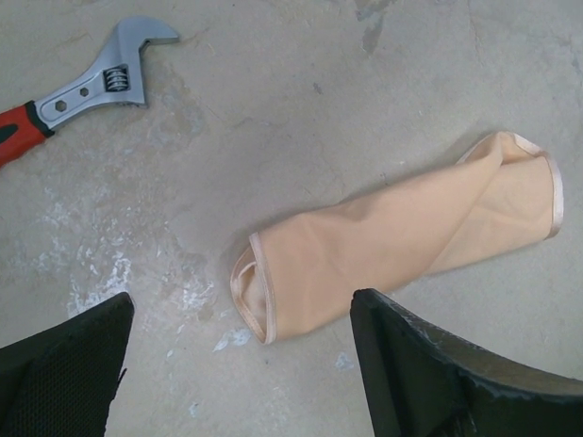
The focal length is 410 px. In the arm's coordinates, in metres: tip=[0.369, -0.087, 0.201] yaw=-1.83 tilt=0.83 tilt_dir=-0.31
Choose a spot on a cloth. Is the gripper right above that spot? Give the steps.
Cloth: at (478, 207)
Where the gripper would land: (244, 261)
Gap right in the image ≈ 0.188 m
Gap up in the image ≈ 0.045 m
Image right, in the arm's axes = (cos(yaw), sin(yaw)) = (cos(-1.83), sin(-1.83)) = (-0.256, -0.967)
Image up, in the arm's axes = (-sin(yaw), cos(yaw)) = (0.967, -0.256)
Move = gap right × image right + gap up × image up = 0.188 × (-0.256, -0.967) + 0.045 × (0.967, -0.256) = (-0.005, -0.193) m
Goal = tip + move = (0.369, -0.087) + (-0.005, -0.193) = (0.364, -0.280) m
Length of the move = √((-0.005)² + (-0.193)²) = 0.193 m
Lined up (within 0.02 m)? 0.193 ≥ 0.02, so no
